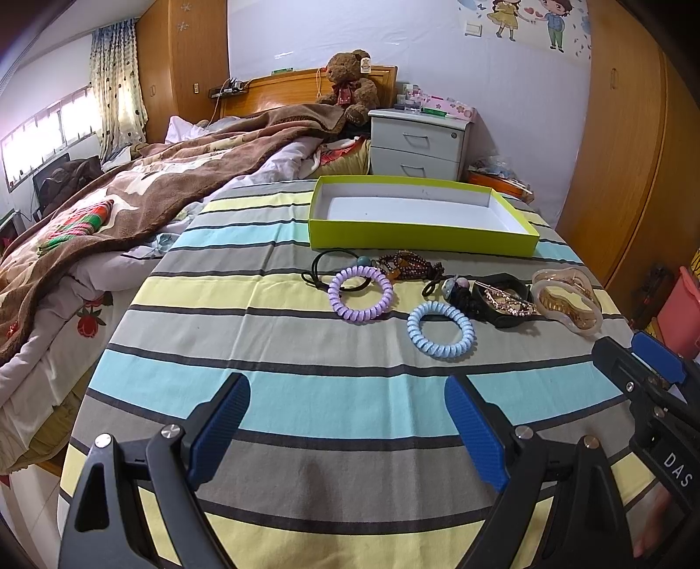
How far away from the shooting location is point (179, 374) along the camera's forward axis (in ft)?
0.555

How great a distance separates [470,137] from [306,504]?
156.4 cm

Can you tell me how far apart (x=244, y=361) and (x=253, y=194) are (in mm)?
321

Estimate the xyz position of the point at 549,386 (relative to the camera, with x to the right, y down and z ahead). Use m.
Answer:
(0.159, 0.067, 0.158)

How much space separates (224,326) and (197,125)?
2140 millimetres

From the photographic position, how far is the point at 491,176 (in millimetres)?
1067

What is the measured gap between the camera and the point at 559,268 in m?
0.267

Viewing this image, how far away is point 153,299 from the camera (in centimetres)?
22.6

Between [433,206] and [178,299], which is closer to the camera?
[178,299]

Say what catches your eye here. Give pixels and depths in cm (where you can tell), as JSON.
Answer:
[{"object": "brown blanket", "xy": [131, 197], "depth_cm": 63.1}, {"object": "white nightstand", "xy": [418, 145], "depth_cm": 91.7}, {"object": "purple coil hair tie", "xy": [361, 293]}, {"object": "empty lime-green tray", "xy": [420, 239], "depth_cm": 26.9}, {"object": "black elastic", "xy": [326, 263], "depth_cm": 26.3}, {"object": "brown bead bracelet", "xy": [409, 264]}]

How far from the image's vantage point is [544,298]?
0.702ft

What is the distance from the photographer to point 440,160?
921 millimetres

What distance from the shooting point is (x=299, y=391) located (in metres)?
0.165

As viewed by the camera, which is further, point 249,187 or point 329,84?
point 329,84

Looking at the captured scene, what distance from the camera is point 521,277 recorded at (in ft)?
0.823

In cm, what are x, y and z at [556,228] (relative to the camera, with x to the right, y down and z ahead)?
(119.2, -41.1, 114.2)

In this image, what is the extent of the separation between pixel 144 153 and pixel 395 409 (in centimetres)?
212.5

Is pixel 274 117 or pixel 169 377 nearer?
pixel 169 377
